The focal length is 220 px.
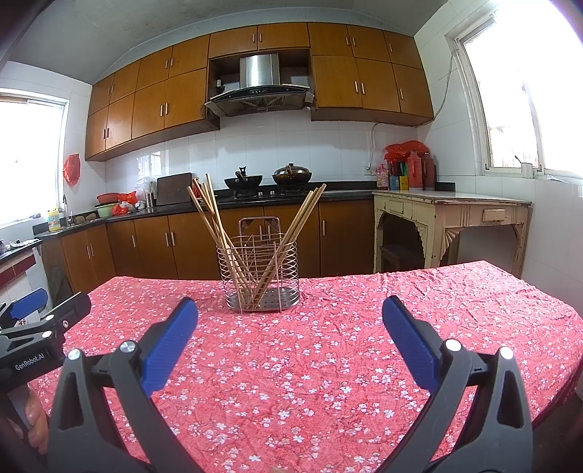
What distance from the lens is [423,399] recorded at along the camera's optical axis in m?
0.173

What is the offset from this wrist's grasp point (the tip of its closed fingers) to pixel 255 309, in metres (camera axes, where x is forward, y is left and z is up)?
(0.277, 0.068, -0.101)

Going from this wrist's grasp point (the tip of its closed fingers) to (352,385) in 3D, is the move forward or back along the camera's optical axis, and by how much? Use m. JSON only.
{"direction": "forward", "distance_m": 0.091}

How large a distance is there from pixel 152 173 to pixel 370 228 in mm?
2200

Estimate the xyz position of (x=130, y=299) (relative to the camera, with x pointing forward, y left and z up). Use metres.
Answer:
(0.434, 0.395, -0.154)

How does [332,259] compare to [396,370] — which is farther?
[332,259]

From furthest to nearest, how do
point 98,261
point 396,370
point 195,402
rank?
point 98,261 > point 396,370 > point 195,402

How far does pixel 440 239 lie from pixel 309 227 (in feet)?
3.083

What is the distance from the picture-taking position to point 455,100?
1.173 meters

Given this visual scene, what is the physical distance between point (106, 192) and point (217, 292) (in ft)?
8.907

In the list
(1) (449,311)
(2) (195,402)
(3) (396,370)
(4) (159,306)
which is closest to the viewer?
(2) (195,402)

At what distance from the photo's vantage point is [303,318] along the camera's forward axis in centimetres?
38.4

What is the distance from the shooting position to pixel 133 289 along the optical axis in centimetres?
48.6

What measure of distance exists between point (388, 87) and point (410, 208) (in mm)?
1329

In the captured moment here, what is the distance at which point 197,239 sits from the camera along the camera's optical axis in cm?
157.6

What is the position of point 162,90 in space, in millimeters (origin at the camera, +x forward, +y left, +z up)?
(1474, 1179, 1347)

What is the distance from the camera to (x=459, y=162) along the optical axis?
135.1 cm

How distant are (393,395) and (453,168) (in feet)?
6.310

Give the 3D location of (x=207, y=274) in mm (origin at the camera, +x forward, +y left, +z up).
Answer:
(1646, 650, -287)

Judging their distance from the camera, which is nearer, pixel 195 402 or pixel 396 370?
pixel 195 402

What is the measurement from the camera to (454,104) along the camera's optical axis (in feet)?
3.958

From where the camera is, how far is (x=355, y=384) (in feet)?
0.729

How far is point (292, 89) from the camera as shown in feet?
4.754

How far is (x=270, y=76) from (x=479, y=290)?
1.992 m

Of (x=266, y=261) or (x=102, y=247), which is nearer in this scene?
(x=266, y=261)

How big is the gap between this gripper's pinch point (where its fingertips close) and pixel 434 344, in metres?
0.084

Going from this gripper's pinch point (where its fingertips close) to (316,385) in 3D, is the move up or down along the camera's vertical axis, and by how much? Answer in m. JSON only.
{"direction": "down", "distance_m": 0.145}
